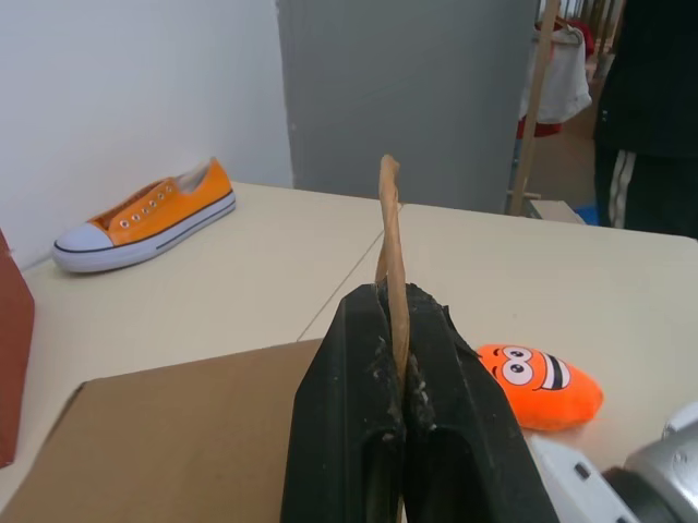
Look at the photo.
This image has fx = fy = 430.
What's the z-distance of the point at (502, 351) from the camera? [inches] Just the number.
12.0

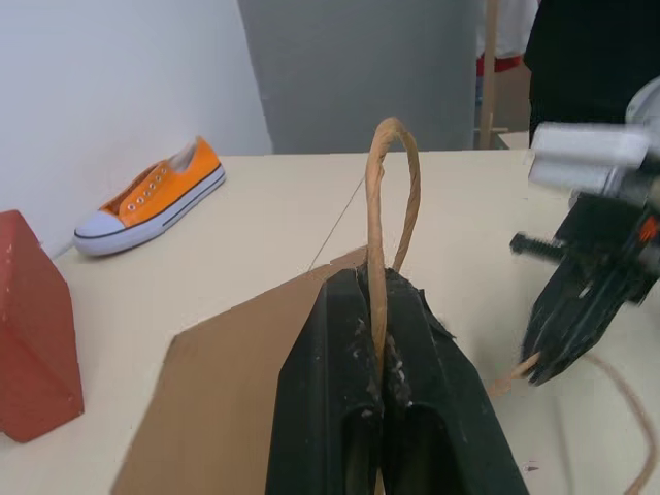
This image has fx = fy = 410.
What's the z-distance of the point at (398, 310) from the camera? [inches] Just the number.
2.8

